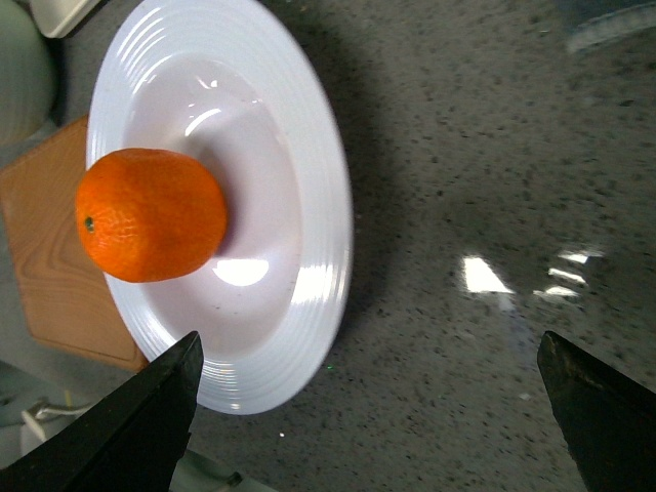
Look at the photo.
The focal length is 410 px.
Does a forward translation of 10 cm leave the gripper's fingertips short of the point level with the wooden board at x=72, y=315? Yes
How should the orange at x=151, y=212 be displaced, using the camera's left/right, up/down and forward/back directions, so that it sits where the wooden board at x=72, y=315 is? Left: 16.4 cm; down: 7.9 cm; forward: 20.0 cm
